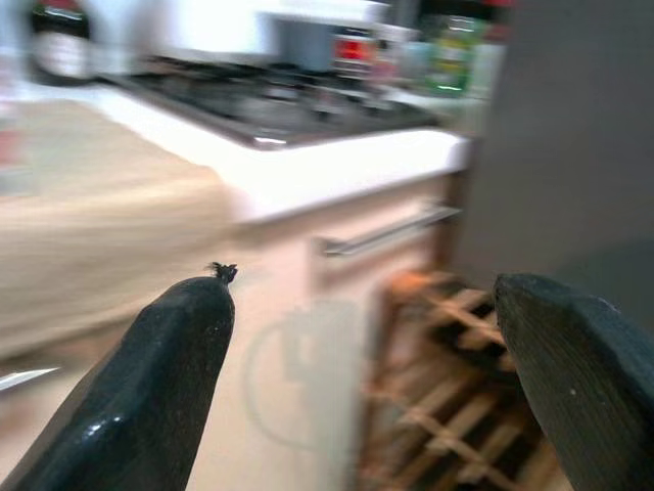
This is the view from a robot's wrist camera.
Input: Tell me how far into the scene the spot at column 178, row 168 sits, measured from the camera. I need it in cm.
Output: 26.8 cm
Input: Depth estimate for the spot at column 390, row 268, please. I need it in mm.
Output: 468 mm
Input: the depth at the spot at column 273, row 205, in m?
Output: 0.308 m
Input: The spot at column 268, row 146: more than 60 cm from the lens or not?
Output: no
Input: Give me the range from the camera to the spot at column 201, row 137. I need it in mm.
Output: 357 mm
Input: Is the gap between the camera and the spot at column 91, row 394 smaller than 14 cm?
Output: yes
